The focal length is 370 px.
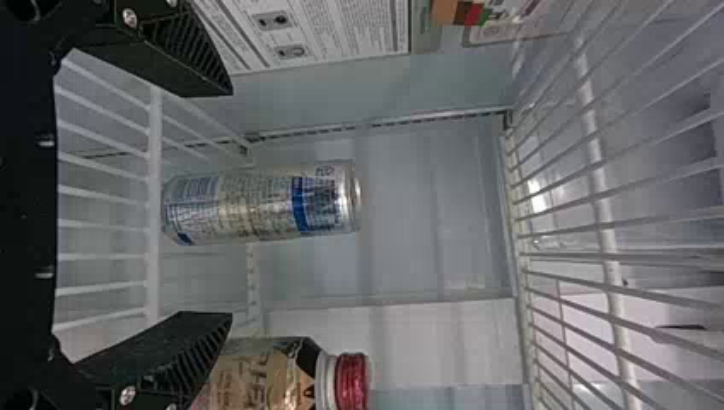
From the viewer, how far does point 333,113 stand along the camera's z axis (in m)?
0.358

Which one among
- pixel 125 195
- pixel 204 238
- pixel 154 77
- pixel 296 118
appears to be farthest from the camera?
pixel 125 195

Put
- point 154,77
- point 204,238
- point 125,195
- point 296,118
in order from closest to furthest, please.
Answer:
point 154,77
point 204,238
point 296,118
point 125,195

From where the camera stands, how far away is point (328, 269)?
0.415 m

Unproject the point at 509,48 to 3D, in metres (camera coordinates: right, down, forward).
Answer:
(0.100, -0.109, 0.260)

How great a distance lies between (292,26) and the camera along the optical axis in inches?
8.78

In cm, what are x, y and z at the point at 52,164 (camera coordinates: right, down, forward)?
(-7.1, -0.9, 8.2)

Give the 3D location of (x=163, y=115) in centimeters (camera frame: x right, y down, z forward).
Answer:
(-14.9, -6.4, 26.9)

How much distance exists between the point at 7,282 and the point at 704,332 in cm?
45.7

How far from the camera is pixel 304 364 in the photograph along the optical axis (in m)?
0.240

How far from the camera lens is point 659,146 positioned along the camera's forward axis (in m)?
0.376

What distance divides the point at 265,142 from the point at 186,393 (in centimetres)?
32.4

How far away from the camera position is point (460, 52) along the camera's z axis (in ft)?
0.861

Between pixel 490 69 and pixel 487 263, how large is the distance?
201 millimetres

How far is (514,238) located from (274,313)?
26.4cm

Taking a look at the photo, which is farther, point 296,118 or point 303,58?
point 296,118

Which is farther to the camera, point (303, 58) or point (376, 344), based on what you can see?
point (376, 344)

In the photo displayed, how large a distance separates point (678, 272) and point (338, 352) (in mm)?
349

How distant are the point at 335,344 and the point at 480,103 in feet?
0.935

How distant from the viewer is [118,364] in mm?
117

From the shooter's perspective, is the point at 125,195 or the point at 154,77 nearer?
the point at 154,77

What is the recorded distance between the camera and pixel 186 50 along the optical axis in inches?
5.31

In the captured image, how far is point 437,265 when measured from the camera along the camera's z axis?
0.400 m
